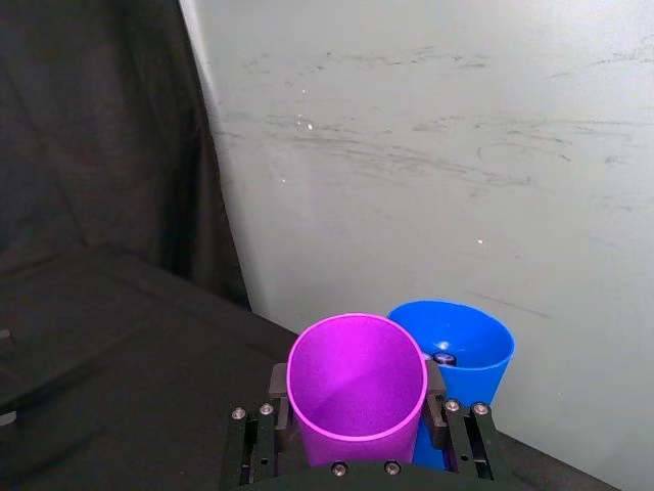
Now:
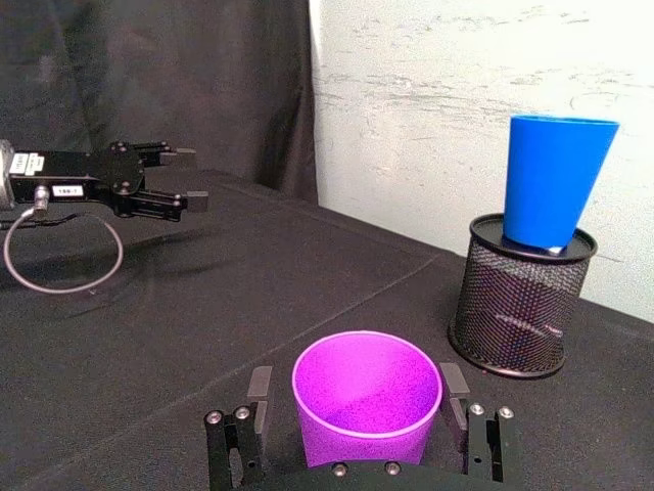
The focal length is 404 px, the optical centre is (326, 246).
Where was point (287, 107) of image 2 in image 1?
[185, 156]
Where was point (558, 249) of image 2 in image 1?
out of view
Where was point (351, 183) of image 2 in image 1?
[270, 227]
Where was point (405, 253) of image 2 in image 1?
hidden
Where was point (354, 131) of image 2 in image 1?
[263, 173]
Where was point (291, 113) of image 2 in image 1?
[191, 160]
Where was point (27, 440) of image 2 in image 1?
out of view
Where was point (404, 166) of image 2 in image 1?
[320, 212]
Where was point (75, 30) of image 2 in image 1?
out of view
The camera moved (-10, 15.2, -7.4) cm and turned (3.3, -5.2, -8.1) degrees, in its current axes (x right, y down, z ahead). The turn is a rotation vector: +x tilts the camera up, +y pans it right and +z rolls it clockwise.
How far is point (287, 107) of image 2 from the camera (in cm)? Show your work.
In image 1: (185, 156)
Lens distortion: small
With the camera's turn undone = (185, 156) rotated by (-3.3, 5.2, 8.1) degrees = (238, 166)
Shift in y = 166 - 107 = 59 px
Pixels from centre = 166 - 246 = -80 px
Depth = (focal length * move down - pixels from centre * move ahead) / shift = (404 * 15.2 - (-80) * (-7.4)) / 59 = (6140.8 - 592) / 59 = 5548.8 / 59 = 94.0 cm
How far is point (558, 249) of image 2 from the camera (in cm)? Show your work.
In image 1: out of view, so can't triangulate
Depth by eye ≈ 26.8 cm
